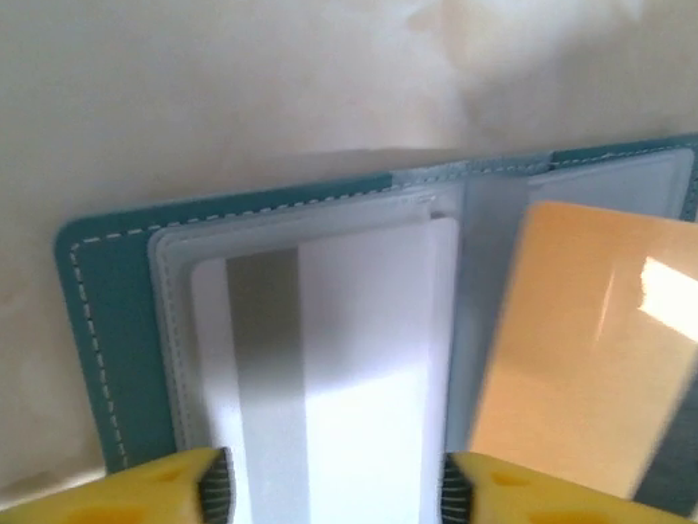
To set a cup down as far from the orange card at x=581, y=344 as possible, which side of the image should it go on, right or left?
Left.
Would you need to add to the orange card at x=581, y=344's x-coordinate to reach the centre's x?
No.
